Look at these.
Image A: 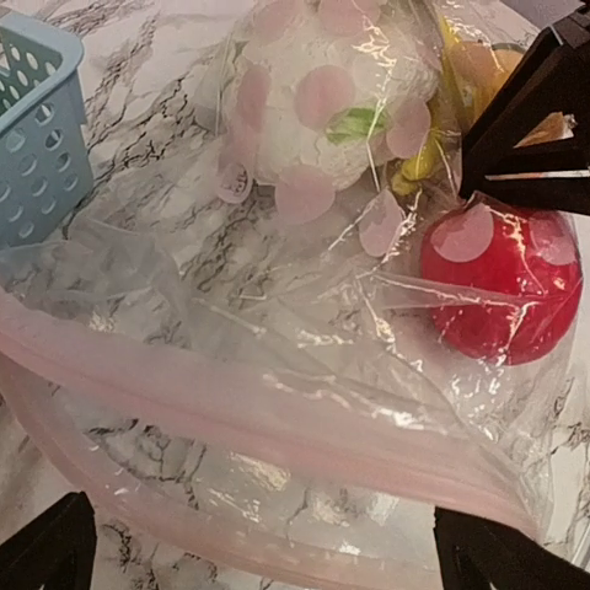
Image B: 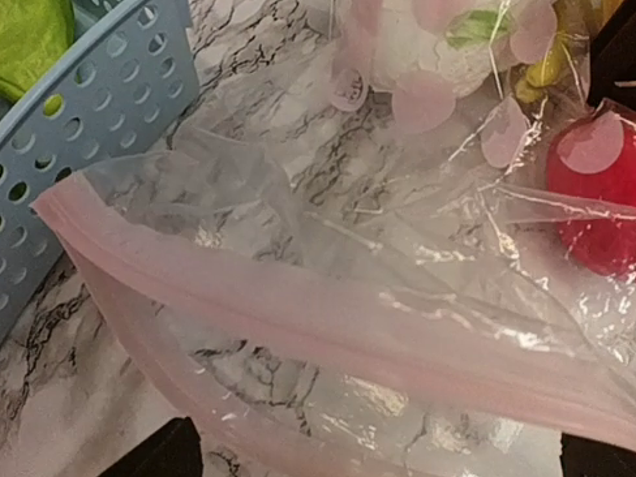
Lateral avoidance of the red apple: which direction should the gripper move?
left
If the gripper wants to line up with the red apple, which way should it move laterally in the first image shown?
right
